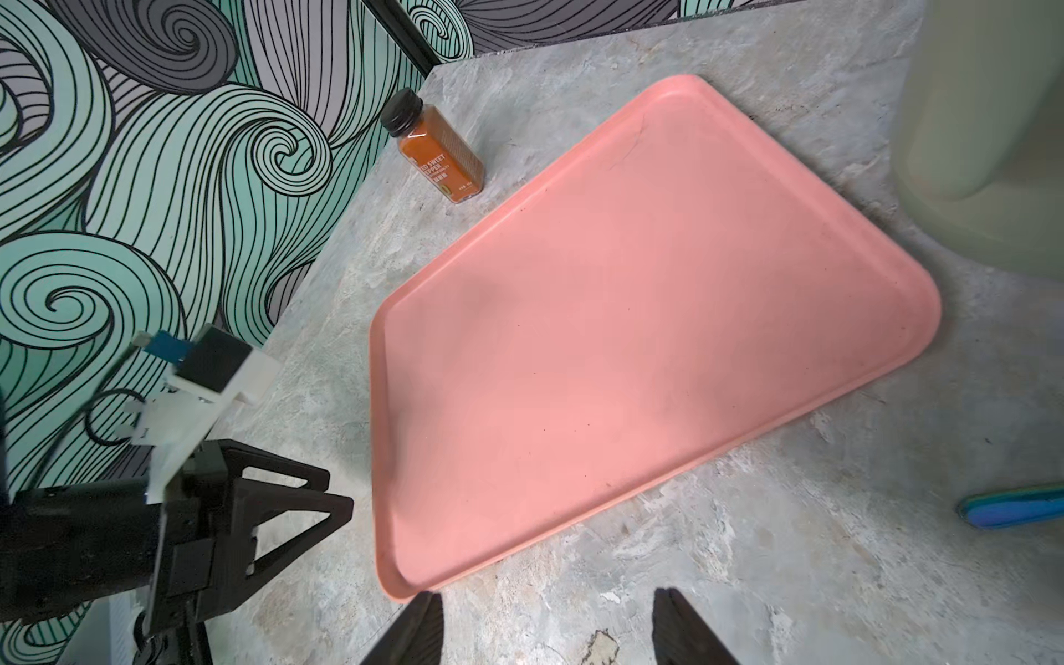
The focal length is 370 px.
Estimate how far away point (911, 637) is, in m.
0.153
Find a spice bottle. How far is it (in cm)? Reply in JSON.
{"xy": [437, 149], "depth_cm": 37.1}
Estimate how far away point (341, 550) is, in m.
0.332
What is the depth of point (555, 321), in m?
0.289
